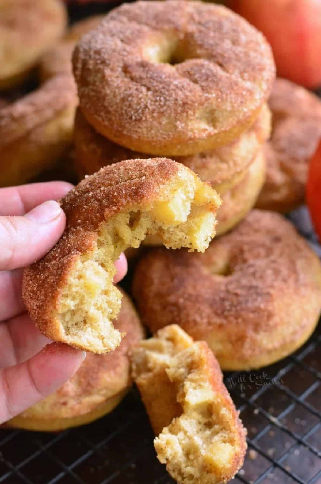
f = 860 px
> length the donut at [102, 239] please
7.2 cm
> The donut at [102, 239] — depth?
29.2 cm
